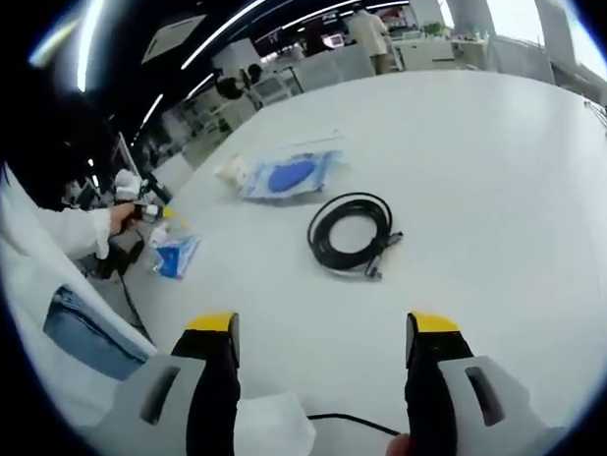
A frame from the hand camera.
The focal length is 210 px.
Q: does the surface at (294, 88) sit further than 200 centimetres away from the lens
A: Yes.
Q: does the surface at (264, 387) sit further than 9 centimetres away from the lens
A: Yes.
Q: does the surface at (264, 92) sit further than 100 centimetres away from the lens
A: Yes.
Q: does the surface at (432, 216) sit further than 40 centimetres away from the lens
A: No.
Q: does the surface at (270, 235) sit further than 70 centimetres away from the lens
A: No.
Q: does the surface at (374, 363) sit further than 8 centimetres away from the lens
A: Yes.
